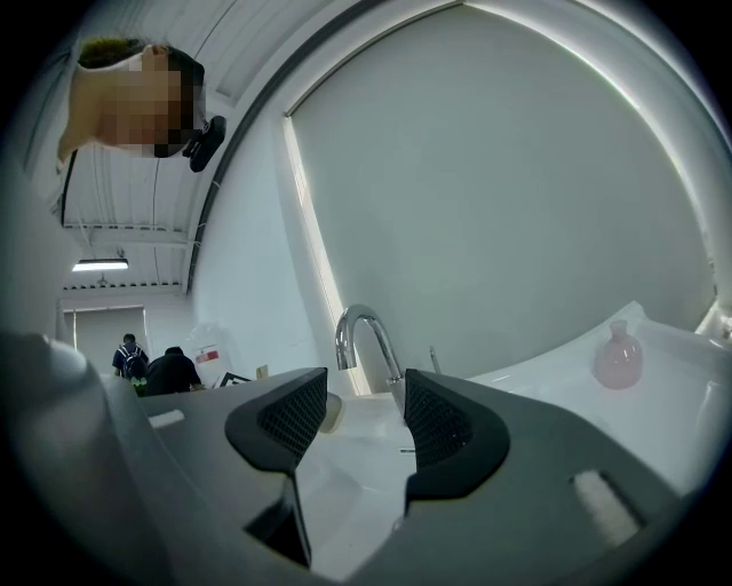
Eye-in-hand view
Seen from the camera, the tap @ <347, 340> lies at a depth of 203 millimeters.
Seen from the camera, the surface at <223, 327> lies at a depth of 1076 millimeters.
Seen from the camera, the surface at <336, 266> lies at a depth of 663 millimeters.
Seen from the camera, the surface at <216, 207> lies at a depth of 1270 millimeters.
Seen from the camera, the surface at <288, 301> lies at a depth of 558 millimeters.
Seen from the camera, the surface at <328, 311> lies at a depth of 580 millimeters.
